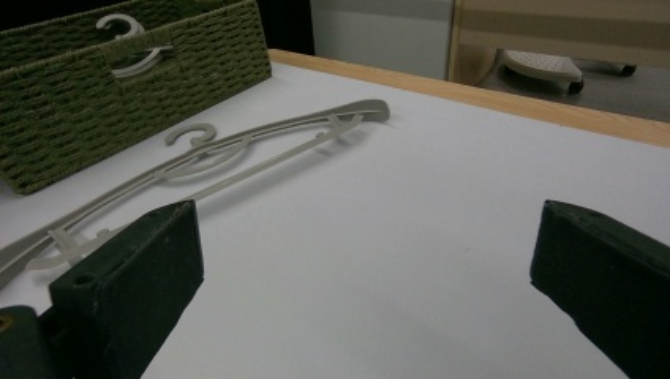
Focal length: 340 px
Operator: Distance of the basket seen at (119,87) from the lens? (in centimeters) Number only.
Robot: 41.1
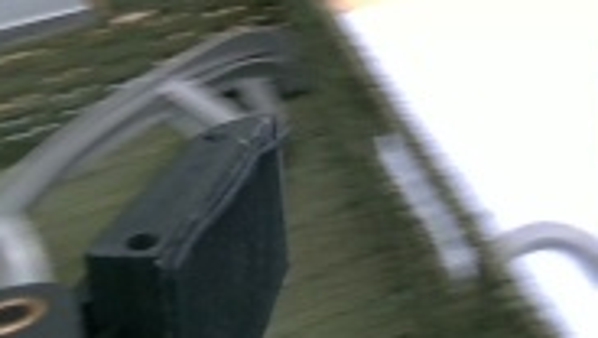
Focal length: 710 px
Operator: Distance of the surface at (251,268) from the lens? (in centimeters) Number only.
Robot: 9.1
